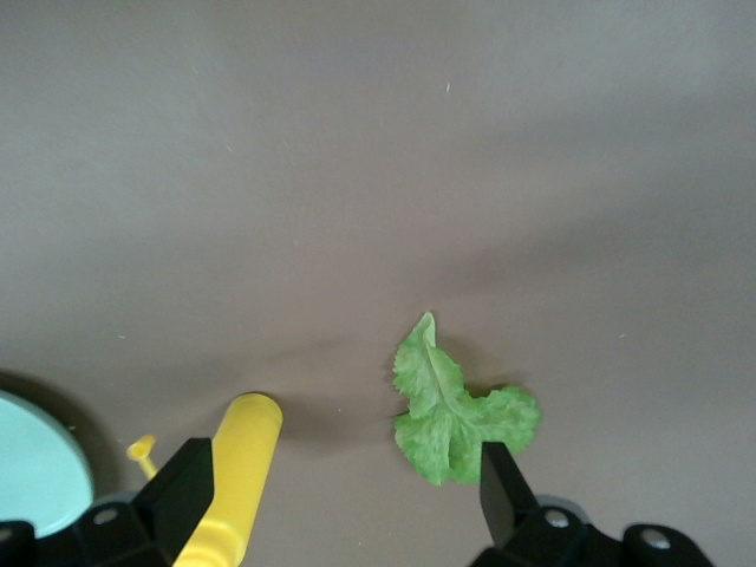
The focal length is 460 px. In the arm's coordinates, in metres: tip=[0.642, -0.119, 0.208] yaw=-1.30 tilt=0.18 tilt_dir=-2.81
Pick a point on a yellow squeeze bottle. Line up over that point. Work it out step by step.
Yellow squeeze bottle: pixel (245, 440)
Going straight down, the gripper lands at: (361, 286)
Error right in the image ≈ -0.086 m
Error up in the image ≈ -0.098 m
Image right, in the arm's axes = (cos(yaw), sin(yaw)) = (cos(-1.30), sin(-1.30)) = (0.267, -0.964)
Image up, in the arm's axes = (-sin(yaw), cos(yaw)) = (0.964, 0.267)
Move = error right * image right + error up * image up = -0.086 * (0.267, -0.964) + (-0.098) * (0.964, 0.267) = (-0.117, 0.057) m
Target = tip + move = (0.642, -0.119) + (-0.117, 0.057) = (0.525, -0.062) m
Length of the move = sqrt((-0.117)^2 + 0.057^2) = 0.130 m
Already lined up (within 0.02 m)? 0.130 >= 0.02, so no
